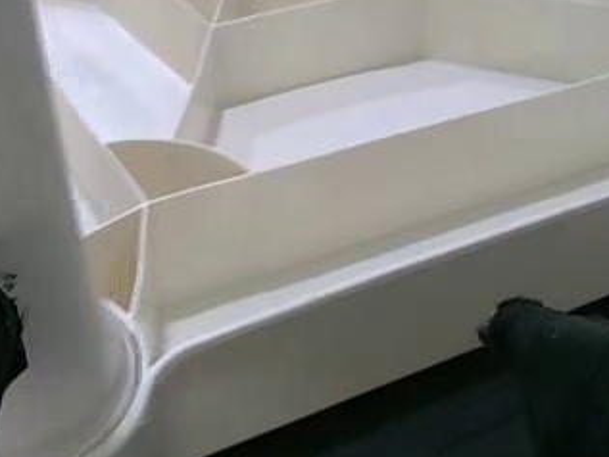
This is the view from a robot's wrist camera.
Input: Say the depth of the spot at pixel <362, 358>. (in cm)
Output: approximately 17.4 centimetres
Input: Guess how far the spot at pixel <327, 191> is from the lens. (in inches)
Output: approximately 7.3 inches
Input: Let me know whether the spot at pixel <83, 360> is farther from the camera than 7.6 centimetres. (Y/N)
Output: Y
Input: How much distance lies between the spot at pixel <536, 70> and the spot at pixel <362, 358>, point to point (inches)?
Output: approximately 7.7 inches
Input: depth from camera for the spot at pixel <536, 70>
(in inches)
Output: approximately 12.9 inches
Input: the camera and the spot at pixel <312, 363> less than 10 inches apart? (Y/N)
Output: Y
